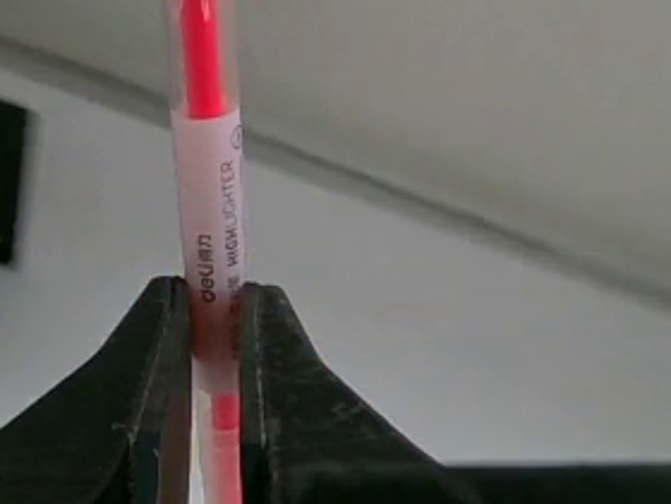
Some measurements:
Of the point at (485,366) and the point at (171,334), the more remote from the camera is the point at (485,366).
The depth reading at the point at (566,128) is 54.1 centimeters.
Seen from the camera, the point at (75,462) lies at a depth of 7.8 centimeters.
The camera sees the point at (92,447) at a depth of 8.2 centimeters.
